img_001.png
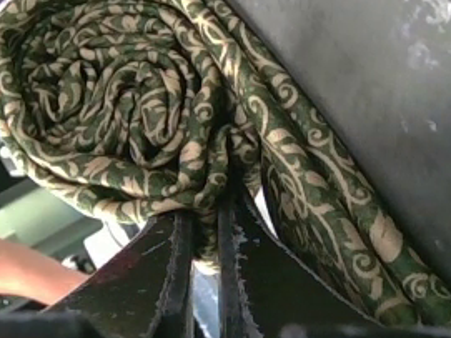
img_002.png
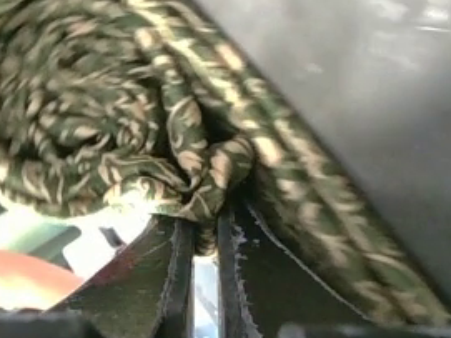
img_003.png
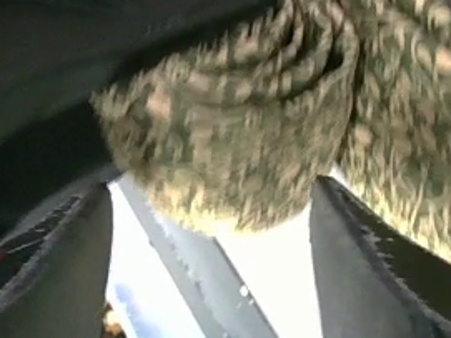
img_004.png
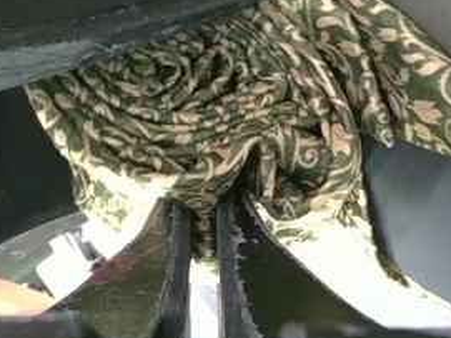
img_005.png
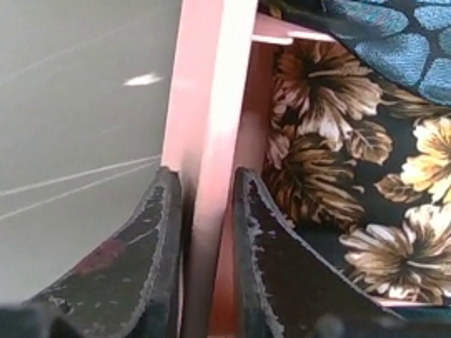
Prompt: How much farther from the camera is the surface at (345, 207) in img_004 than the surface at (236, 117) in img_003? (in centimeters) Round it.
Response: 2 cm

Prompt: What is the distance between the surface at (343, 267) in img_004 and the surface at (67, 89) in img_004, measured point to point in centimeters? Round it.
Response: 10 cm

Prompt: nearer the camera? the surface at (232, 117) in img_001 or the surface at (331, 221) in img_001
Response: the surface at (331, 221) in img_001

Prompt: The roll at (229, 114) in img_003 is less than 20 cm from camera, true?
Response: yes

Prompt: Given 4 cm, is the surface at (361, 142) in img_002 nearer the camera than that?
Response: no

